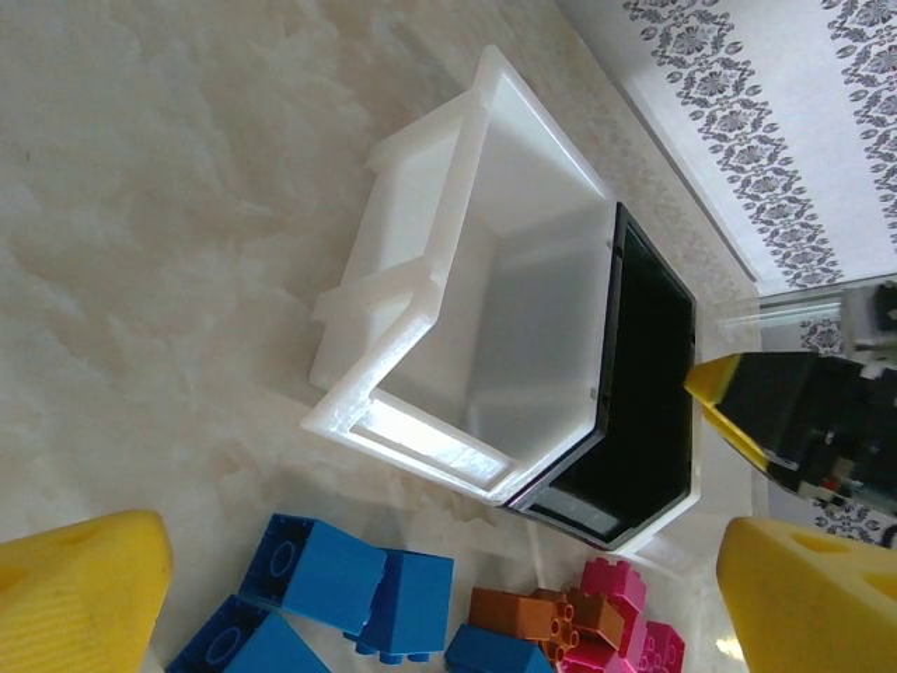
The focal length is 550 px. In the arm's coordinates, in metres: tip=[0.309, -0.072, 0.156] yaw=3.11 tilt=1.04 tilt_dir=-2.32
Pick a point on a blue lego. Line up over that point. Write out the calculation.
Blue lego: at (316, 571)
Where the gripper would land: (133, 510)
Error right in the picture ≈ 0.054 m
Error up in the picture ≈ -0.022 m
Picture right, in the arm's axes = (cos(yaw), sin(yaw)) = (cos(3.11), sin(3.11)) = (-1.000, 0.032)
Picture up, in the arm's axes = (-sin(yaw), cos(yaw)) = (-0.032, -1.000)
Move = error right × picture right + error up × picture up = 0.054 × (-1.000, 0.032) + (-0.022) × (-0.032, -1.000) = (-0.053, 0.024) m
Goal = tip + move = (0.309, -0.072) + (-0.053, 0.024) = (0.256, -0.048) m
Length of the move = √((-0.053)² + 0.024²) = 0.058 m
Lined up before the move (within 0.02 m)? 0.058 ≥ 0.02, so no
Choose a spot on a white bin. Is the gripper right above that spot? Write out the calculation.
White bin: at (456, 368)
Where the gripper would land: (133, 510)
Error right in the picture ≈ 0.159 m
Error up in the picture ≈ 0.073 m
Picture right, in the arm's axes = (cos(yaw), sin(yaw)) = (cos(3.11), sin(3.11)) = (-1.000, 0.032)
Picture up, in the arm's axes = (-sin(yaw), cos(yaw)) = (-0.032, -1.000)
Move = error right × picture right + error up × picture up = 0.159 × (-1.000, 0.032) + 0.073 × (-0.032, -1.000) = (-0.161, -0.068) m
Goal = tip + move = (0.309, -0.072) + (-0.161, -0.068) = (0.148, -0.140) m
Length of the move = √((-0.161)² + (-0.068)²) = 0.175 m
Lined up (within 0.02 m)? 0.175 ≥ 0.02, so no
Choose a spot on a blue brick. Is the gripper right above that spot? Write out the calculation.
Blue brick: at (409, 613)
Where the gripper would land: (133, 510)
Error right in the picture ≈ 0.101 m
Error up in the picture ≈ -0.043 m
Picture right, in the arm's axes = (cos(yaw), sin(yaw)) = (cos(3.11), sin(3.11)) = (-1.000, 0.032)
Picture up, in the arm's axes = (-sin(yaw), cos(yaw)) = (-0.032, -1.000)
Move = error right × picture right + error up × picture up = 0.101 × (-1.000, 0.032) + (-0.043) × (-0.032, -1.000) = (-0.100, 0.046) m
Goal = tip + move = (0.309, -0.072) + (-0.100, 0.046) = (0.209, -0.026) m
Length of the move = √((-0.100)² + 0.046²) = 0.110 m
Lined up (within 0.02 m)? 0.110 ≥ 0.02, so no
